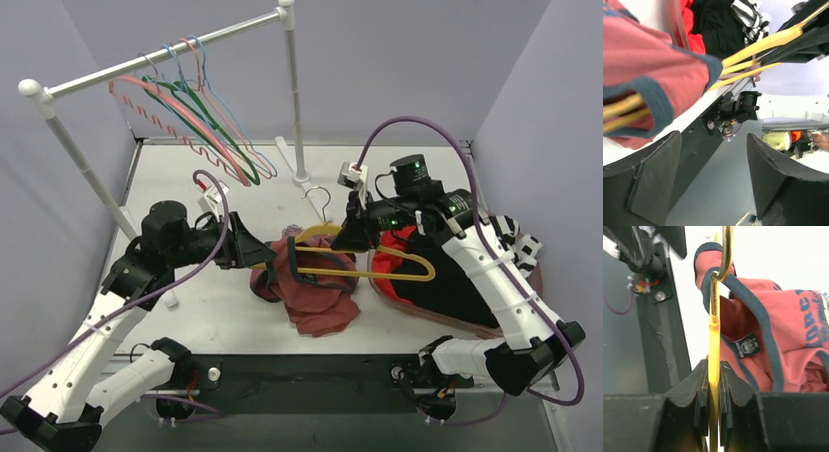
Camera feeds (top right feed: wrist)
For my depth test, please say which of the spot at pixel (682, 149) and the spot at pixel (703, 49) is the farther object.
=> The farther one is the spot at pixel (682, 149).
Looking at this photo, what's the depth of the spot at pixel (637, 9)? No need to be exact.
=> About 42 centimeters from the camera.
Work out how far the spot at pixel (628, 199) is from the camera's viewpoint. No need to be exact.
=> It's roughly 7 centimeters from the lens.
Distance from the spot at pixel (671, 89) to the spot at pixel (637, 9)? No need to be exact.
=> ~39 centimeters
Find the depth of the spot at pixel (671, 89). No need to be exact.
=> Estimated at 14 centimeters.
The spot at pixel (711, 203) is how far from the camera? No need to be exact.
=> That's 57 centimeters.
